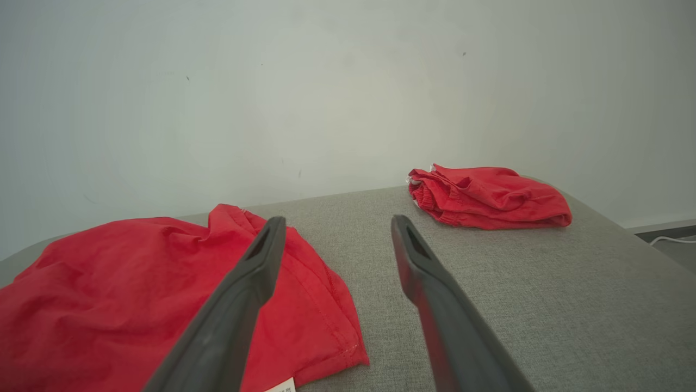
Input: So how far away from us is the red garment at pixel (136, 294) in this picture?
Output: I'd say 24.1 cm.
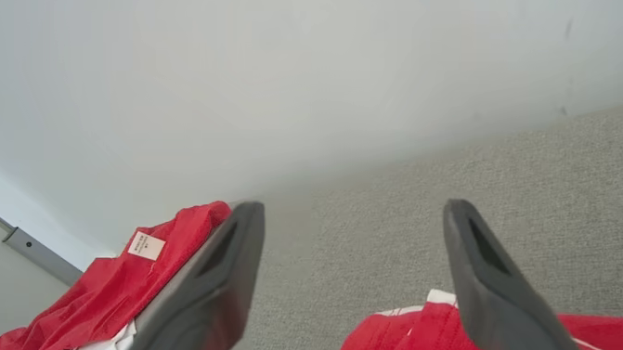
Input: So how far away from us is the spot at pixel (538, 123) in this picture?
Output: I'd say 45.5 cm.
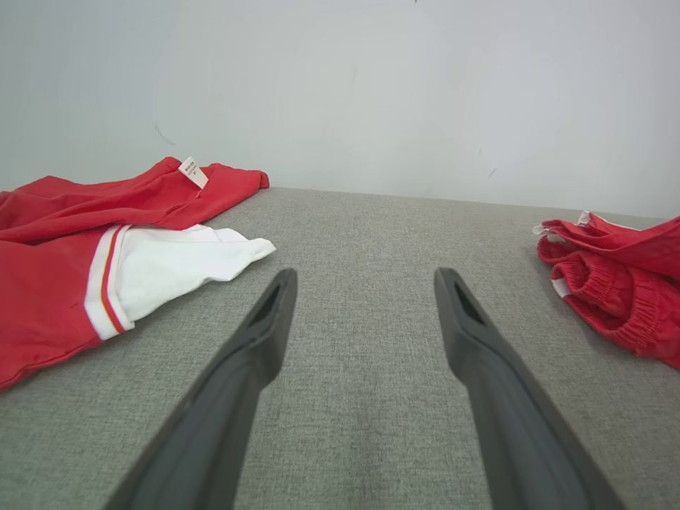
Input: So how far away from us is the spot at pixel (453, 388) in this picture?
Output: I'd say 19.1 cm.
